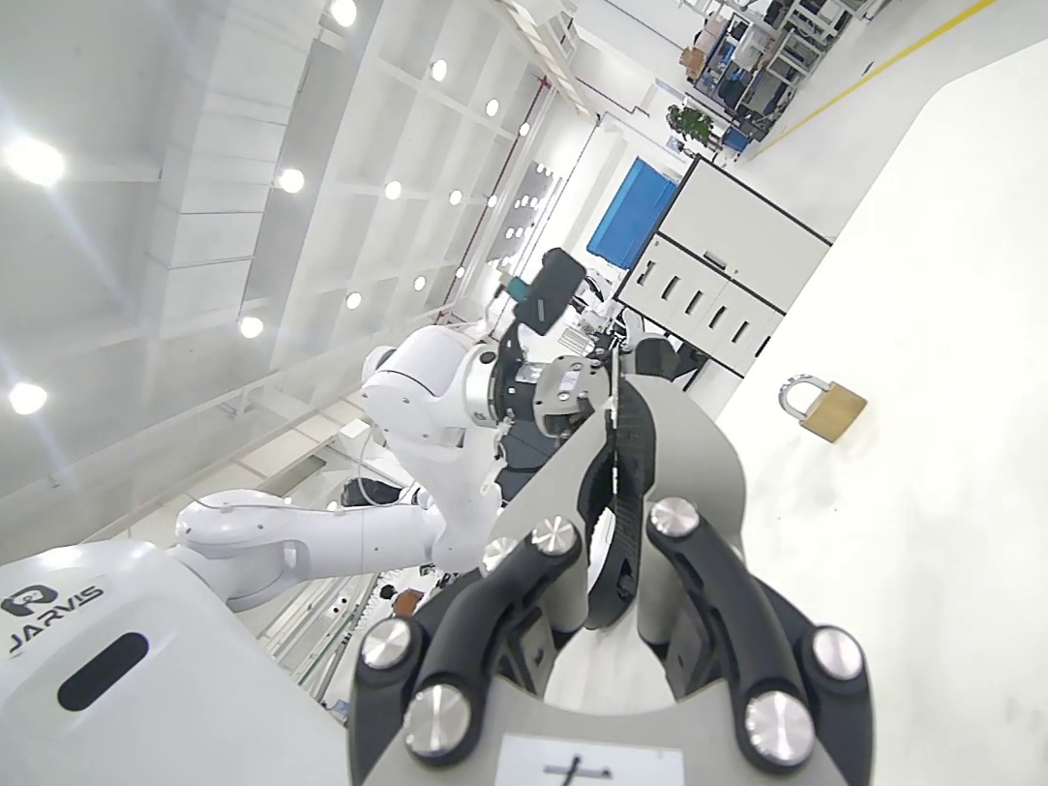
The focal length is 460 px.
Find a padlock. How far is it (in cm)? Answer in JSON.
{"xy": [836, 408], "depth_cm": 36.3}
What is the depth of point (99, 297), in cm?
274.5
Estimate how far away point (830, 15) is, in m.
4.635
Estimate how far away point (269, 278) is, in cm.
394.6
